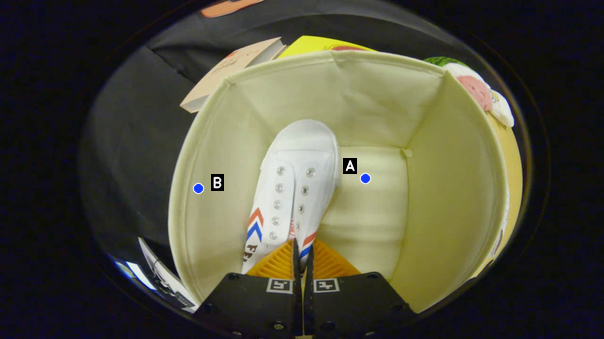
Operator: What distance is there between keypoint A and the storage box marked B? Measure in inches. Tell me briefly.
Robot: Best guess: 7.7 inches.
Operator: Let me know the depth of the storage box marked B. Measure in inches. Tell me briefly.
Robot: Around 3.5 inches.
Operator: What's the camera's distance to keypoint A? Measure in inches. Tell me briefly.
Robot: Its depth is about 7.9 inches.
